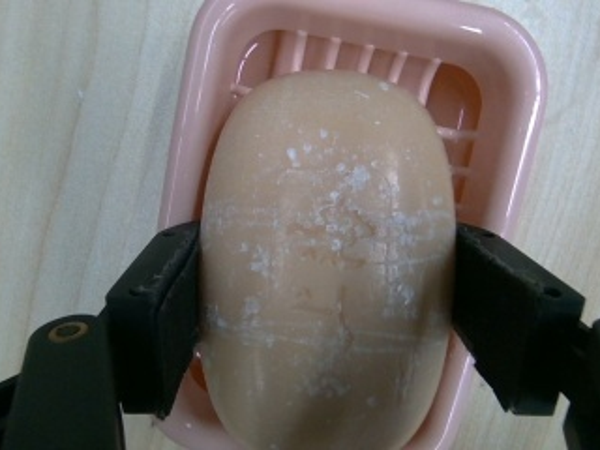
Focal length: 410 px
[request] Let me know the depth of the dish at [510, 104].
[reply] Approx. 9.8 cm
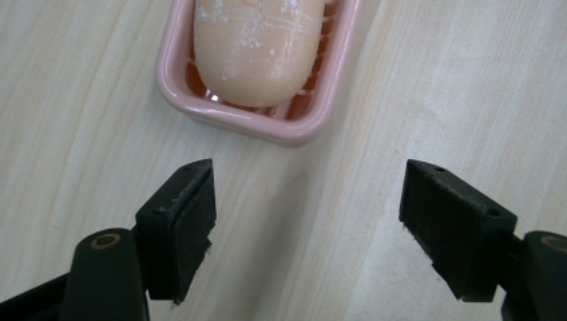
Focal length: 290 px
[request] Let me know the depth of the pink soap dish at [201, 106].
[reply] Approx. 13.3 cm
